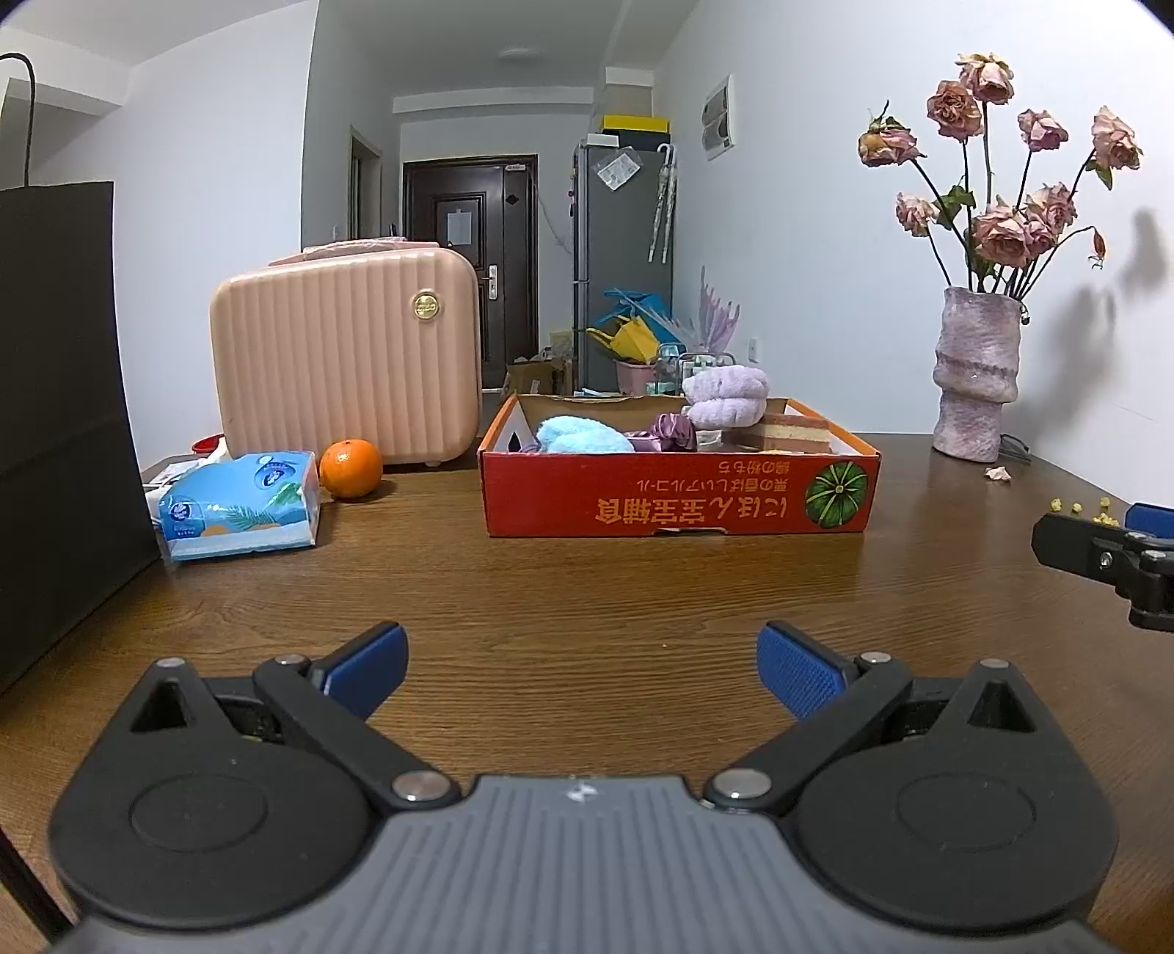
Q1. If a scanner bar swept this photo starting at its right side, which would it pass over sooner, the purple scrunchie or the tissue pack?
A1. The purple scrunchie

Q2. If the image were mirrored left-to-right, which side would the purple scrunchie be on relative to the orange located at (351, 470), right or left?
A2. Left

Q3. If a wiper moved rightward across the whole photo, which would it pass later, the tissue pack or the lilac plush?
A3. The lilac plush

